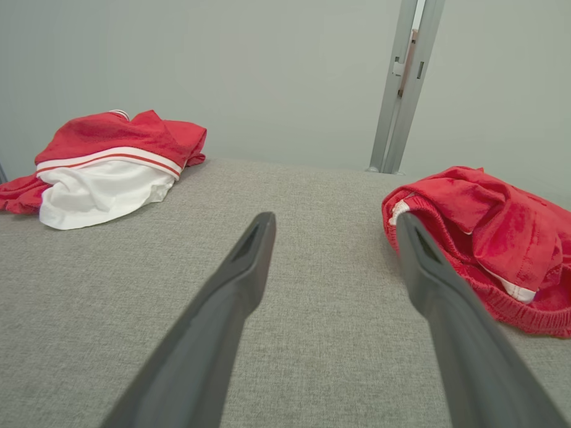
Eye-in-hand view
**what depth is the spot at pixel (94, 377) at
Use centimetres. Round it. Spell it out.**
nineteen centimetres

**Quick one: depth of the spot at pixel (36, 272)? Use centimetres. Round it. Spell it out.**
twenty-six centimetres

**How far away from the viewer does the spot at pixel (140, 123) sit? Use centimetres. Round it. Spell it out.**
thirty-six centimetres

**Quick one: depth of the spot at pixel (413, 226)? Use centimetres. Round it. Spell it out.**
nine centimetres

**the depth at the spot at pixel (561, 334)? Use centimetres. Round it. Spell it out.**
twenty centimetres

